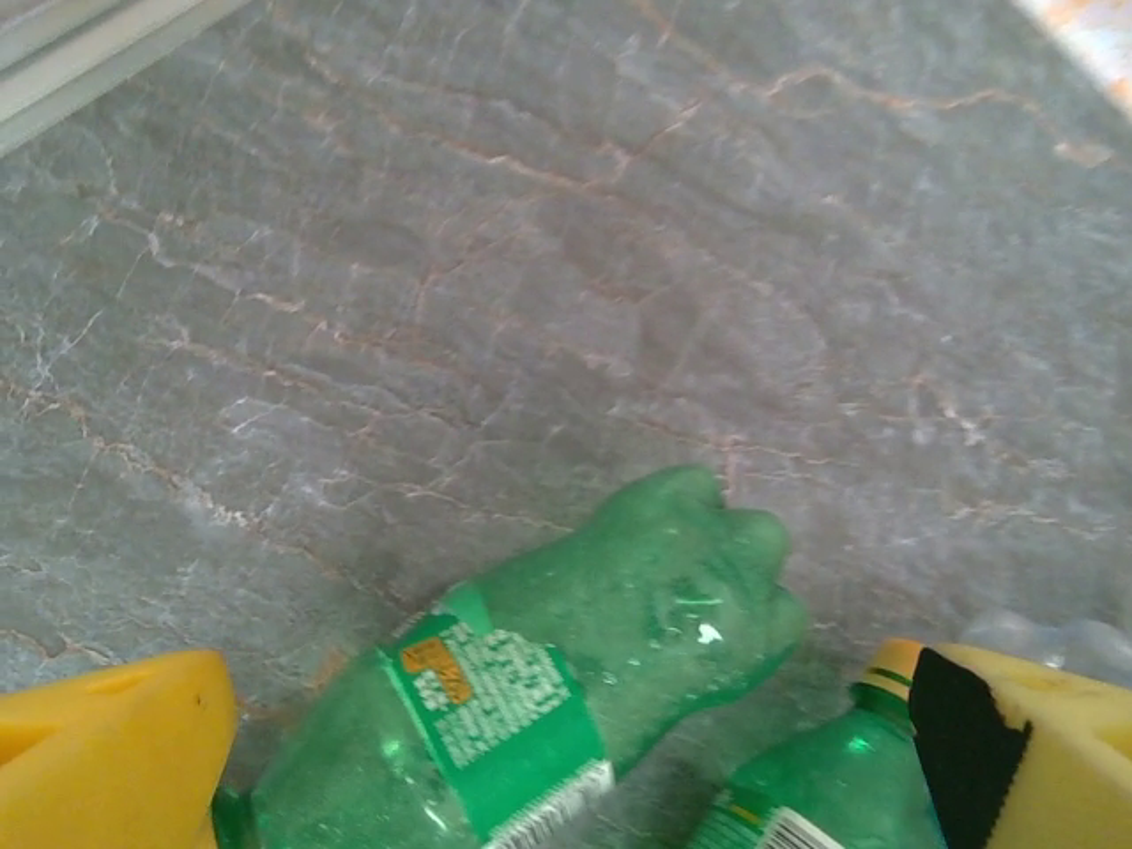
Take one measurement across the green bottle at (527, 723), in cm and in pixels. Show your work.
Actual size ≈ 5.4 cm
Opposite edges: (441, 602), (586, 804)
Size in the image = √((586 - 441)² + (804 - 602)²) = 249 px
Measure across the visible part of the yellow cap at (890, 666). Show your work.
Actual size ≈ 1.7 cm
Opposite edges: (882, 689), (902, 638)
Size in the image = √((902 - 882)² + (689 - 638)²) = 55 px
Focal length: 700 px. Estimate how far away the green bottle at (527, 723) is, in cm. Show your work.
Distance from the camera = focal length · actual size / size in the image = 700 · 5.4 / 249 = 15.2 cm
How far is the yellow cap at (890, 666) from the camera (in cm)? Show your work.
Distance from the camera = focal length · actual size / size in the image = 700 · 1.7 / 55 = 21.6 cm
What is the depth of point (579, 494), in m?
0.222
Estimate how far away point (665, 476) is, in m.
0.187
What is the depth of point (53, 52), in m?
0.211
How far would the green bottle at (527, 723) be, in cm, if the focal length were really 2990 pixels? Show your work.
Distance from the camera = focal length · actual size / size in the image = 2990 · 5.4 / 249 = 64.8 cm
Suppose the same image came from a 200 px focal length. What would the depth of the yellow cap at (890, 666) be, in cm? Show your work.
Distance from the camera = focal length · actual size / size in the image = 200 · 1.7 / 55 = 6.2 cm
